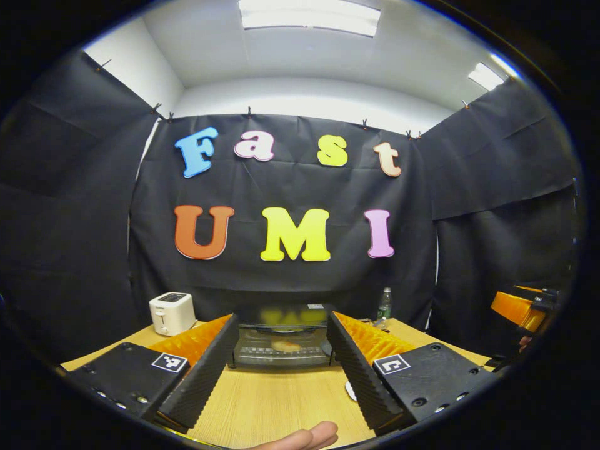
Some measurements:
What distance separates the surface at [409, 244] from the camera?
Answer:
1.001 meters
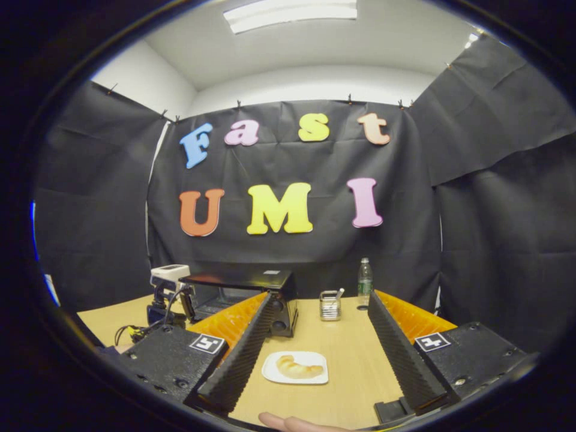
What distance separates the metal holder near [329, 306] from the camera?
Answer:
0.595 meters
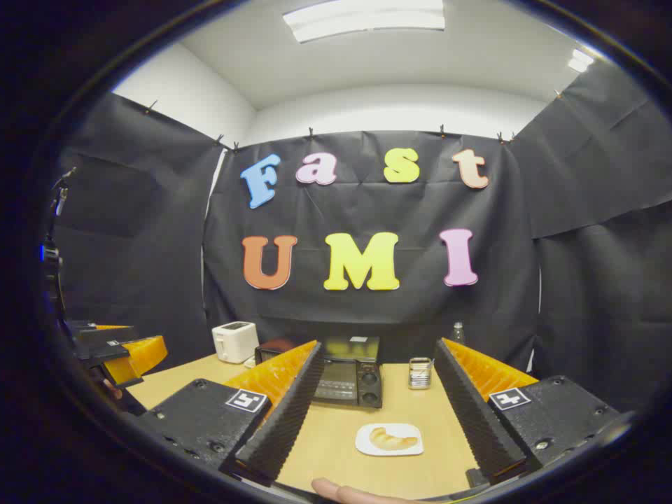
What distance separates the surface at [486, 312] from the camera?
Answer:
0.833 meters
